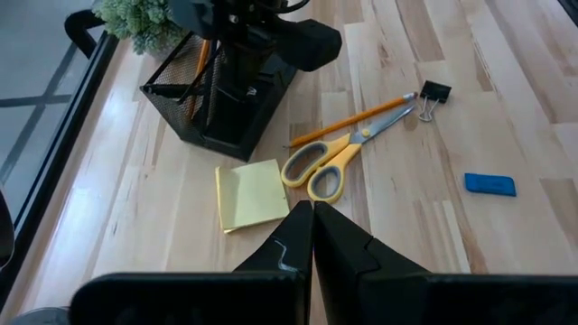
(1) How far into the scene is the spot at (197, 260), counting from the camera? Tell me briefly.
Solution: Maybe 32 cm.
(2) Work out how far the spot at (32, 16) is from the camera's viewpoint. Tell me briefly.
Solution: The camera is 241 cm from the spot at (32, 16).
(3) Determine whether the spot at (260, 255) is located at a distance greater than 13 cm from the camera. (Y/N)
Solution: N
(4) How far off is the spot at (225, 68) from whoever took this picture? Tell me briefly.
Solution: Depth: 30 cm.
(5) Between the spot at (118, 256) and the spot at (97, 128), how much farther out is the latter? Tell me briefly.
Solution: 10 cm behind.
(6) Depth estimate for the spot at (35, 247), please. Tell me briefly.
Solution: Roughly 35 cm from the viewpoint.
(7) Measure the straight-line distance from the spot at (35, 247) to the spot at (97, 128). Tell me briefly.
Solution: Roughly 18 cm in a straight line.
